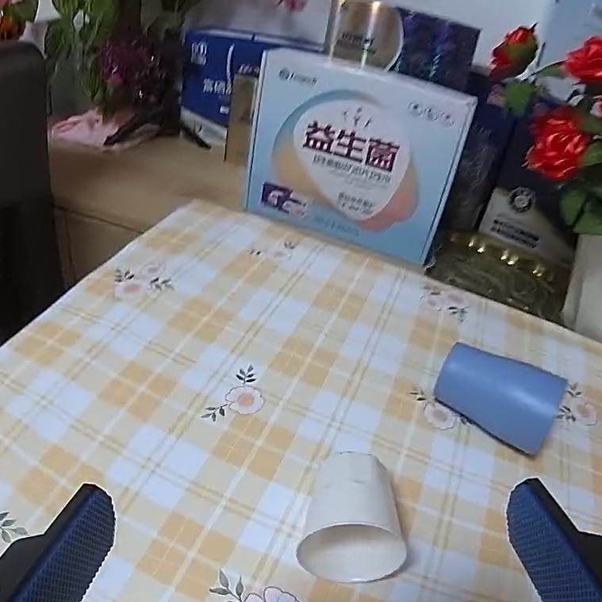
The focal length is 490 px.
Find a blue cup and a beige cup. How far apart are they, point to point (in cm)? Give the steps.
Blue cup: pixel (511, 399), depth ≈ 37.2 cm
Beige cup: pixel (352, 542), depth ≈ 31.5 cm
Offset across the image ≈ 16.3 cm
Depth offset = 37.2 - 31.5 = 5.7 cm
Distance = √(offset across the image² + depth offset²) = √(16.3² + 5.7²) = 17.3 cm
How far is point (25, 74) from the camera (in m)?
0.492
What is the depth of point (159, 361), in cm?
41.1
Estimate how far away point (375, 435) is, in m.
0.392
